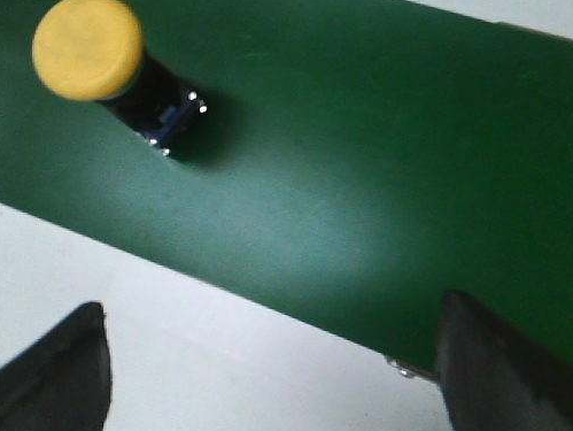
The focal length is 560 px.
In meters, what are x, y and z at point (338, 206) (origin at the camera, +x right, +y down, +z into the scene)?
(0.022, -0.004, 0.235)

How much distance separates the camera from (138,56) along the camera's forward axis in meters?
0.166

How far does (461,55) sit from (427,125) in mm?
33

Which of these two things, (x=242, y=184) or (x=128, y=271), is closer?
(x=242, y=184)

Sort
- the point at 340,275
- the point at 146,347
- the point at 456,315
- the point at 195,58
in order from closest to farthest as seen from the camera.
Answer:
1. the point at 456,315
2. the point at 340,275
3. the point at 195,58
4. the point at 146,347

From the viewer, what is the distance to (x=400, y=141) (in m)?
0.235

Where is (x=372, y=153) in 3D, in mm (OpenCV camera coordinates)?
(36, -26, 236)

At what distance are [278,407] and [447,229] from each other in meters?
0.131

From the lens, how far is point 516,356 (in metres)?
0.089

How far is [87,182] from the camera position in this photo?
25.0 centimetres

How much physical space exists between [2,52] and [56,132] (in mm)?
51

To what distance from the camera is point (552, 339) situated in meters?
0.217

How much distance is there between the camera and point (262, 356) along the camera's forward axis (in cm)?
29.6

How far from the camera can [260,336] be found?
29.7 cm

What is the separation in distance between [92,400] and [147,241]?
0.468 ft

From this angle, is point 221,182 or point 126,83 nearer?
point 126,83

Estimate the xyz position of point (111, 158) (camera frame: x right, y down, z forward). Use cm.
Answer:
(-7.8, -2.6, 25.0)

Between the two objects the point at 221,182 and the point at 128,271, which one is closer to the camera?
the point at 221,182

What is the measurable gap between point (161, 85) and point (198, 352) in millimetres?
154

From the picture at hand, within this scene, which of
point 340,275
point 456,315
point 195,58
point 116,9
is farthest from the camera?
point 195,58

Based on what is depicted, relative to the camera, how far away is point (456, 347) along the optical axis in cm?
10.7

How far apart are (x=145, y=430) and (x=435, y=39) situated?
0.239 meters

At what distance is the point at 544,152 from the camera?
22.7cm
